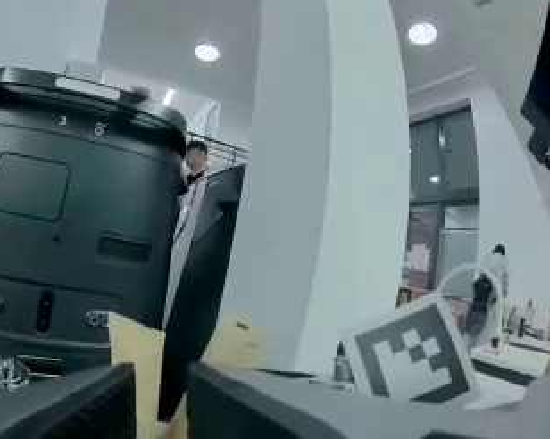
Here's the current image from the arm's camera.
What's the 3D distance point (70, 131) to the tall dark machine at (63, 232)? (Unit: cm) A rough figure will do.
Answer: approx. 21 cm
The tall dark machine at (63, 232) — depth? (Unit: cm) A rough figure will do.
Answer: approx. 40 cm
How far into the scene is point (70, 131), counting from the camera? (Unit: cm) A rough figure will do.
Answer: approx. 42 cm
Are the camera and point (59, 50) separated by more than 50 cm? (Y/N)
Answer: Y
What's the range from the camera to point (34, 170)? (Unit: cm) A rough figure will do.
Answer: approx. 37 cm
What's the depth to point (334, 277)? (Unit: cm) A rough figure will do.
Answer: approx. 37 cm
